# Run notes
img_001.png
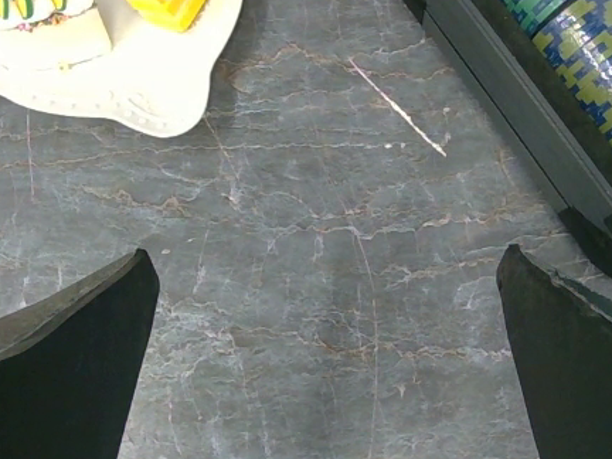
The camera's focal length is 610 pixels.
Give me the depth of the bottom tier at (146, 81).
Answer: Close to 0.288 metres.
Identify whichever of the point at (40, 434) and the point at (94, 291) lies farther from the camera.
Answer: That would be the point at (94, 291).
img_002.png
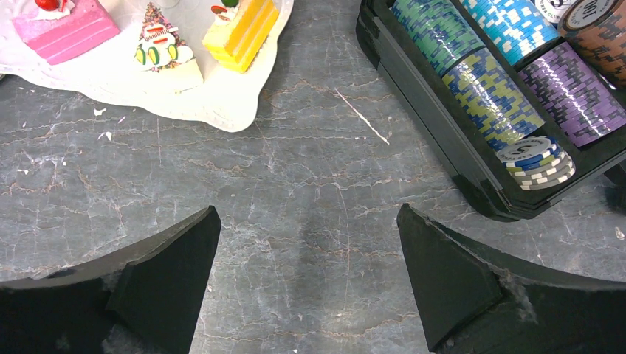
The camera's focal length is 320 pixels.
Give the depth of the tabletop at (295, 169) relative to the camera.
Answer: 0.268 metres or so.
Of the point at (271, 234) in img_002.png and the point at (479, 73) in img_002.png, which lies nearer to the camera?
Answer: The point at (479, 73) in img_002.png is in front.
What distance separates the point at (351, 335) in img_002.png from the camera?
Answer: It's roughly 0.239 metres from the lens.
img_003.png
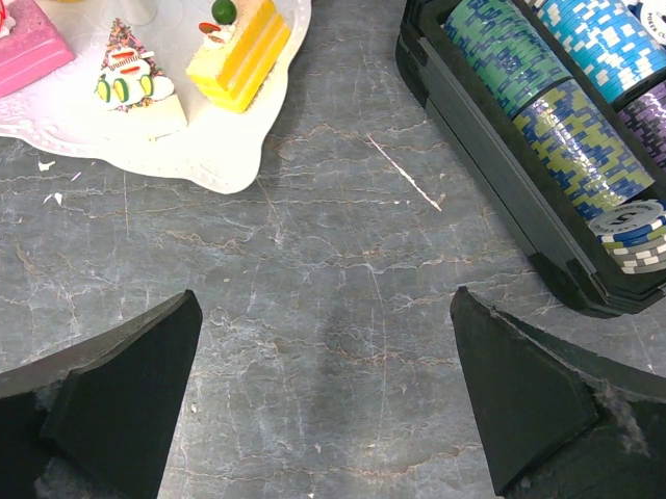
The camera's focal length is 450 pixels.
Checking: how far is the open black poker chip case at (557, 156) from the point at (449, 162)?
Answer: Roughly 0.073 metres.
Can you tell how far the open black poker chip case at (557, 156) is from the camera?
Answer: About 0.229 metres.
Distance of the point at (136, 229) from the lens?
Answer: 0.278 metres.
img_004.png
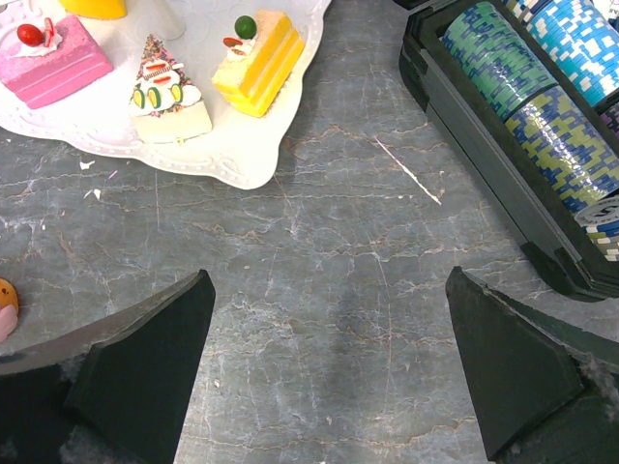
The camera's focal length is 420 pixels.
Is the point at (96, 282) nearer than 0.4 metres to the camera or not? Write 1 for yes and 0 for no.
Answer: 1
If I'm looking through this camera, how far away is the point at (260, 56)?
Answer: Approximately 0.276 metres.
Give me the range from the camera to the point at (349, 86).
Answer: The point at (349, 86) sits about 0.314 metres away.
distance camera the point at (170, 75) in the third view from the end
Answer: Its depth is about 0.258 metres.
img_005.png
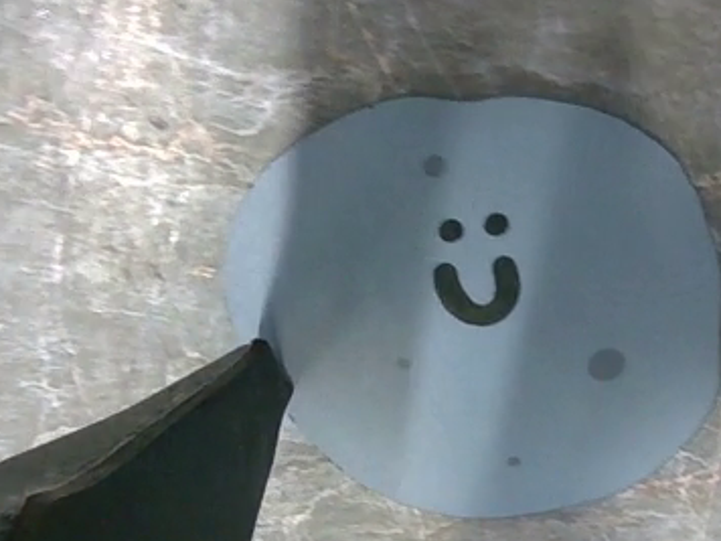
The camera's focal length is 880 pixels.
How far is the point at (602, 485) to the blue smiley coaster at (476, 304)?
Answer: They're about 0.047 metres apart.
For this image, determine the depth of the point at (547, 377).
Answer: I'd say 0.158 metres.
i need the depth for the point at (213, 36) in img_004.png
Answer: The camera is 0.329 metres from the point at (213, 36) in img_004.png.
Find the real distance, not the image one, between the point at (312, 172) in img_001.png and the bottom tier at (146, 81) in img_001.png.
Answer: Roughly 0.089 metres in a straight line.
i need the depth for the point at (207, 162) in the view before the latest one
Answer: The depth is 0.287 metres.
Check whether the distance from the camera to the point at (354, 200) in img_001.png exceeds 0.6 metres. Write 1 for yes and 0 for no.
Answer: 0
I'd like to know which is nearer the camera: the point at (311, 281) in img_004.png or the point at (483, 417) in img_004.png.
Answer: the point at (483, 417) in img_004.png
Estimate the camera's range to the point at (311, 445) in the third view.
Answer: Estimated at 0.247 metres.
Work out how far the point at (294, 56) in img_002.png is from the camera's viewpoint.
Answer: I'd say 0.293 metres.
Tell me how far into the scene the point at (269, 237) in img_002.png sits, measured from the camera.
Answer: Roughly 0.255 metres.
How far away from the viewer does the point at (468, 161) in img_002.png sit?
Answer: It's roughly 0.227 metres from the lens.
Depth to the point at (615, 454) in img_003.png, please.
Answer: Roughly 0.065 metres from the viewpoint.
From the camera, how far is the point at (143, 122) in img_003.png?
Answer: 0.270 metres, roughly.
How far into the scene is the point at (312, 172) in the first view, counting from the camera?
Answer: Roughly 0.289 metres from the viewpoint.
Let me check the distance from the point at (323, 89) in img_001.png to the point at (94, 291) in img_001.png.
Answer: About 0.205 metres apart.
